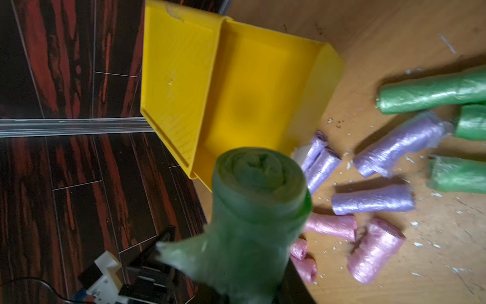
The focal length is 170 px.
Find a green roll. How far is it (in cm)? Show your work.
Position in the image: (410, 95)
Opposite edges: (429, 76), (434, 106)
Apparent size = sqrt((434 - 429)^2 + (106 - 76)^2) = 30 px
True size ≈ 3.5 cm
Distance = focal length * true size / apparent size = 170 * 3.5 / 30 = 19.8 cm
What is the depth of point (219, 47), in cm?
17.2
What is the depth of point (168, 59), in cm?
24.5
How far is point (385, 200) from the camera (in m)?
0.25
